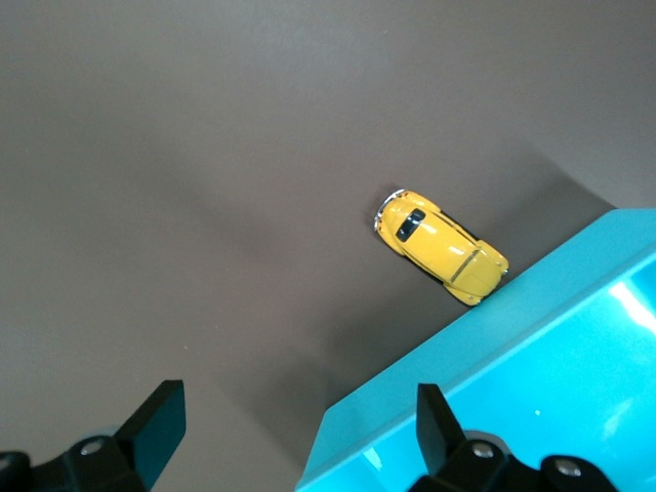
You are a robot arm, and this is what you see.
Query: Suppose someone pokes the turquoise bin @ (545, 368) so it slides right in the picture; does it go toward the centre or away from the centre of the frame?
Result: Away from the centre
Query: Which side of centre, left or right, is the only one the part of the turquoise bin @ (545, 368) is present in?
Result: Right
